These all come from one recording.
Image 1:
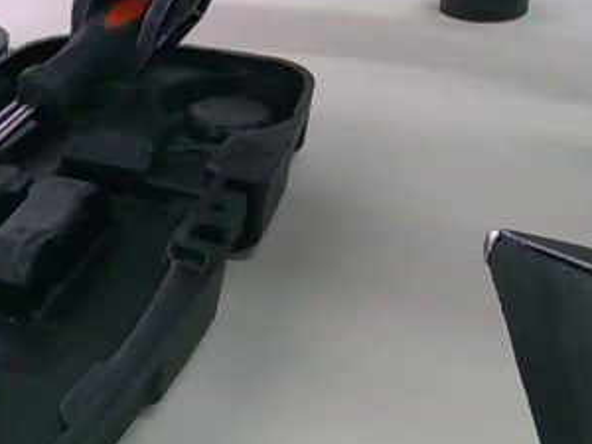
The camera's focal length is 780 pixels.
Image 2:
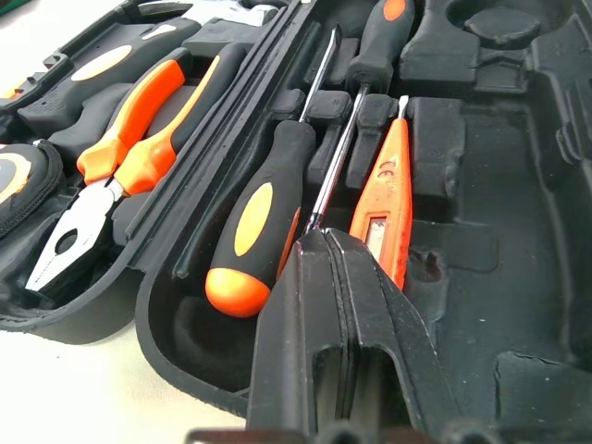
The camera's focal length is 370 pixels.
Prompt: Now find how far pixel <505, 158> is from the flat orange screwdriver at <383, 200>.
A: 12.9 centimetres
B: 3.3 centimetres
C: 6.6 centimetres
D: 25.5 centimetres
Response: C

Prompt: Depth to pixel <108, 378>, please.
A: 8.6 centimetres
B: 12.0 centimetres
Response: B

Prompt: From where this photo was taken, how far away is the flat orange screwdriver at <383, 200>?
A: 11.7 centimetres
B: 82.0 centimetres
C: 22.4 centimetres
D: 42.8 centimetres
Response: A

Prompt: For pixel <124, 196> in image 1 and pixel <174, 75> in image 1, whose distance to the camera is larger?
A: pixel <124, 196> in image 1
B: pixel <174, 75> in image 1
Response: B

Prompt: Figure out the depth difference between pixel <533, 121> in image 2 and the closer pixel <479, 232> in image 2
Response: 2.3 centimetres

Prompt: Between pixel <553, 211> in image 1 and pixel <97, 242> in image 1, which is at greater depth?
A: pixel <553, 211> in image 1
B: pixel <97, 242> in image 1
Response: A

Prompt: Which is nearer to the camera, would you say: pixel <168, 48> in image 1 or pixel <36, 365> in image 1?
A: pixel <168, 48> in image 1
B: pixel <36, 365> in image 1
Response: B

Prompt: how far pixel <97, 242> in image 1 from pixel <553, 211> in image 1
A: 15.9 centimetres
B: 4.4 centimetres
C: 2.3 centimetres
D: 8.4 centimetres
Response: A

